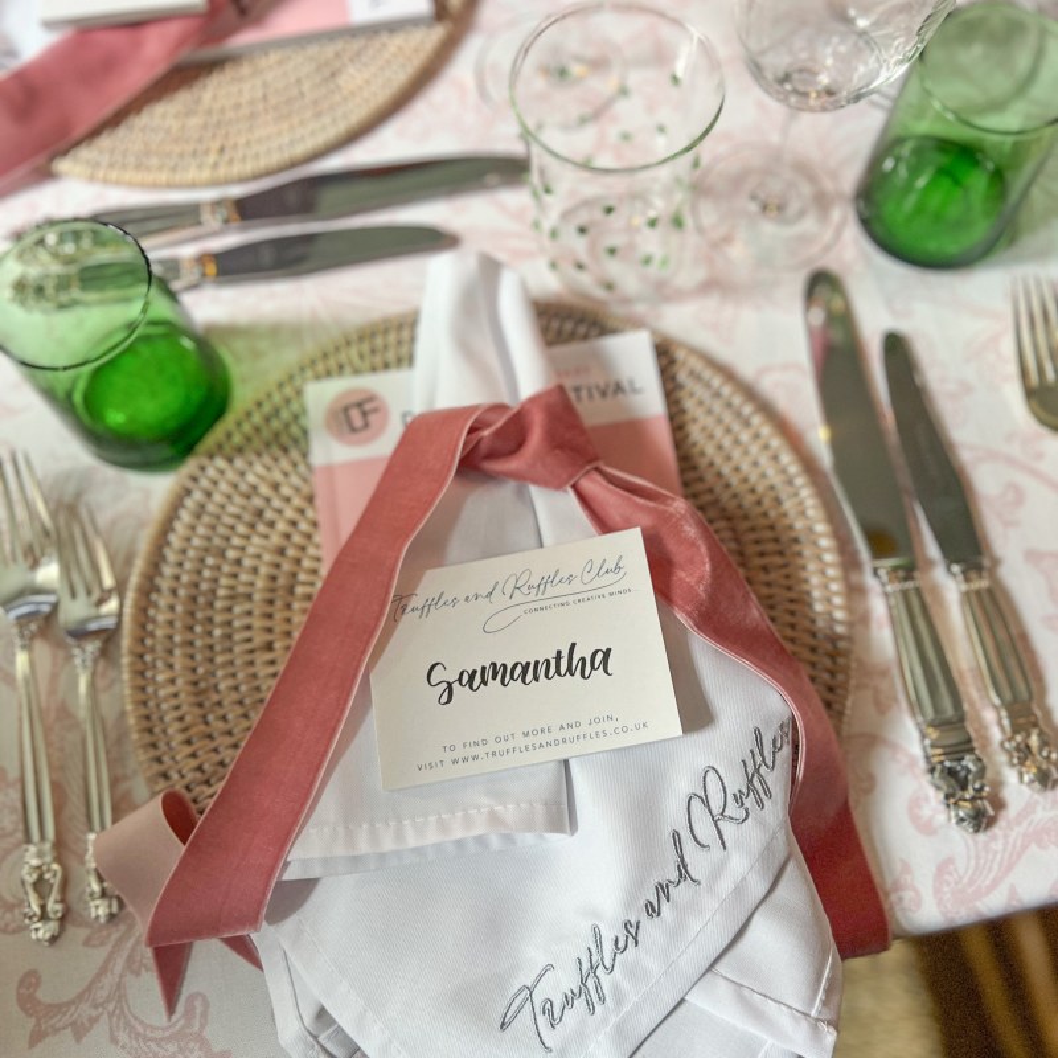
More than 70 cm between the camera and the white embroidered napkin seen at (x=442, y=540)? Return a boolean.
Answer: false
Depth to point (x=560, y=323), please.
Answer: 64.3 cm
Compare the depth of point (x=290, y=865) and the silver knife seen at (x=893, y=549); which is closer to the camera?
Answer: point (x=290, y=865)
